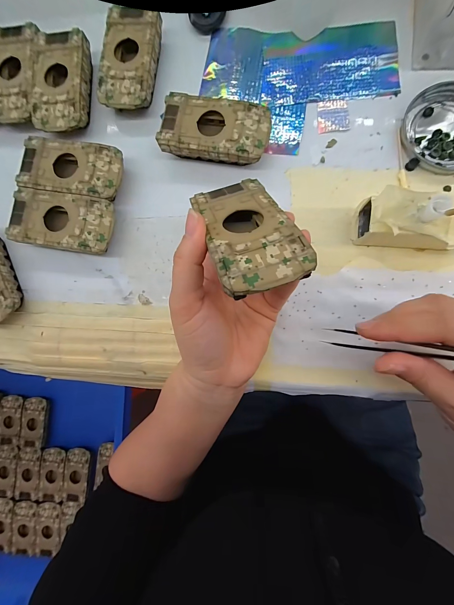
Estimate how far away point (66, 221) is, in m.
0.232
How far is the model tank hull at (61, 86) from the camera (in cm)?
25.5
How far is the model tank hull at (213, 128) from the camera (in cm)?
23.7
